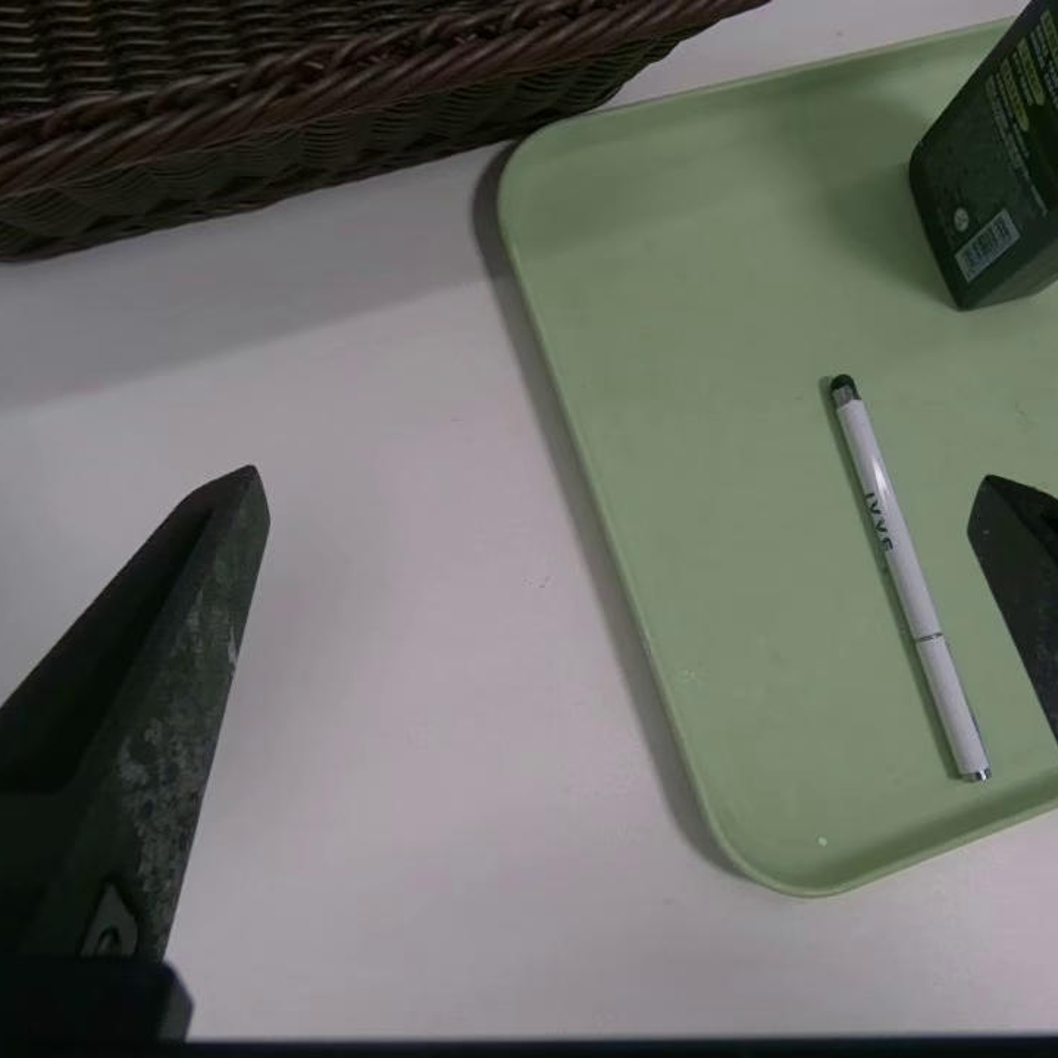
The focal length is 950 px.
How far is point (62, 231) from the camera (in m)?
0.292
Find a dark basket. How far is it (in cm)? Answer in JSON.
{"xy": [25, 127], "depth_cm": 21.8}
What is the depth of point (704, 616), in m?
0.307
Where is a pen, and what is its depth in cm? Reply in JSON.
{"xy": [880, 501], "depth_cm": 31.5}
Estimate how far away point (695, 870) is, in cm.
29.1
